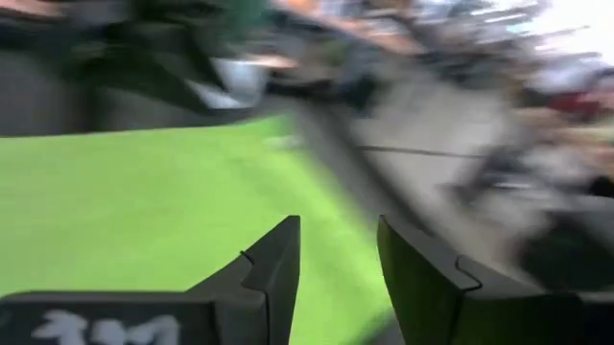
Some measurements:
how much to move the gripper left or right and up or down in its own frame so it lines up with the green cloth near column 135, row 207 You'd move 16.1 centimeters left and 6.5 centimeters down.
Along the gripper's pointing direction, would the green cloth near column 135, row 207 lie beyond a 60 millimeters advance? yes
